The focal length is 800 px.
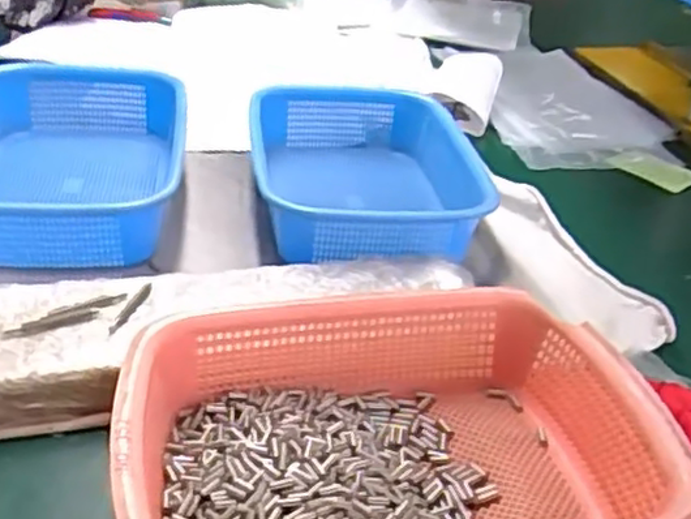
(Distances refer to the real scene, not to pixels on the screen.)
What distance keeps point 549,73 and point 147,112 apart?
0.632 metres

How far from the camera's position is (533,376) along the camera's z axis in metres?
0.550

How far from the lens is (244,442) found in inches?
18.47

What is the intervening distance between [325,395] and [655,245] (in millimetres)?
544

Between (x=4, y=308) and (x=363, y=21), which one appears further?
(x=363, y=21)

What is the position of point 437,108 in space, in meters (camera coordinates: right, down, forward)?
(0.100, -0.165, 0.873)

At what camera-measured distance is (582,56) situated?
122.3 cm

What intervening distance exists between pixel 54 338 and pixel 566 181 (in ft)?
2.058

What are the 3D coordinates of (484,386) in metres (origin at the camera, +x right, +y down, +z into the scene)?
(0.098, 0.089, 0.567)

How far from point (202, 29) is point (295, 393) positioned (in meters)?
0.723

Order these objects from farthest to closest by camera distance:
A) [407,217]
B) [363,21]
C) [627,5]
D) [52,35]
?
[627,5] → [363,21] → [52,35] → [407,217]

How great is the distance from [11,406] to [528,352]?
13.33 inches

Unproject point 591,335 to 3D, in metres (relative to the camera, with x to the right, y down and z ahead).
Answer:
(0.156, 0.048, 0.514)

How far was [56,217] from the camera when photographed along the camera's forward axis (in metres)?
0.605

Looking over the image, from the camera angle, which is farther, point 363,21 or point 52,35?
point 363,21

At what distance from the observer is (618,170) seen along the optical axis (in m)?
0.918

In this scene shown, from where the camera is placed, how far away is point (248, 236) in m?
0.706

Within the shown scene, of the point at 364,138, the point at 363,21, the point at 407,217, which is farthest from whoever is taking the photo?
the point at 363,21

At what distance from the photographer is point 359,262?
63.6 centimetres

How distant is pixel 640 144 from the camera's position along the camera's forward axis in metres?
1.008

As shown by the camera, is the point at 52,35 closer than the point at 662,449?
No

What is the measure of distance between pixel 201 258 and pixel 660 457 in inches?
16.31

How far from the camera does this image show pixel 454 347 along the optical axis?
55.8cm
